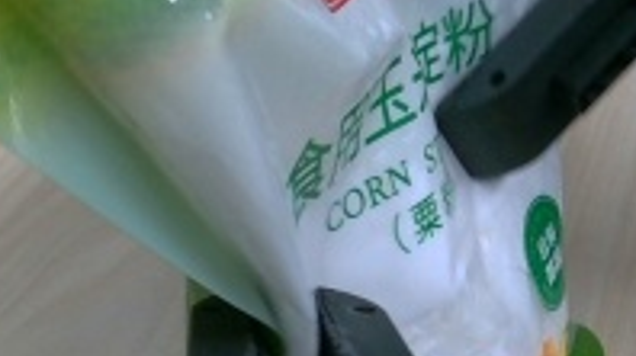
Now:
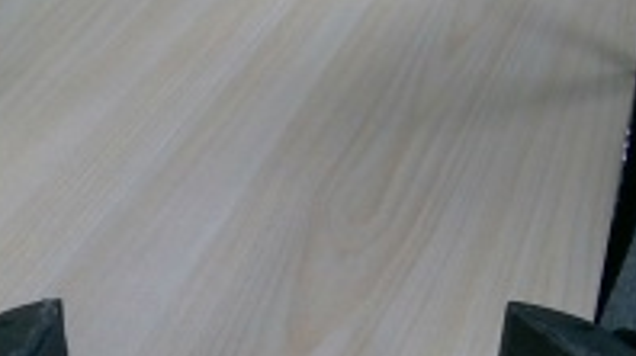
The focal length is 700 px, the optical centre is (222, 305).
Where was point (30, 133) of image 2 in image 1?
out of view
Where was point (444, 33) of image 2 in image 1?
out of view
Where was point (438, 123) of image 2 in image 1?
out of view
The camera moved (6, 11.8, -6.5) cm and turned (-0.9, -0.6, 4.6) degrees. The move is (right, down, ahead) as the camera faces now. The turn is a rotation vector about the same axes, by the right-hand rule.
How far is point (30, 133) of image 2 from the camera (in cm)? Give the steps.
Match in image 1: out of view, so can't triangulate
Depth ~ 23.3 cm
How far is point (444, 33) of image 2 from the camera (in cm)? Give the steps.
Match in image 1: out of view, so can't triangulate
Depth ~ 27.3 cm
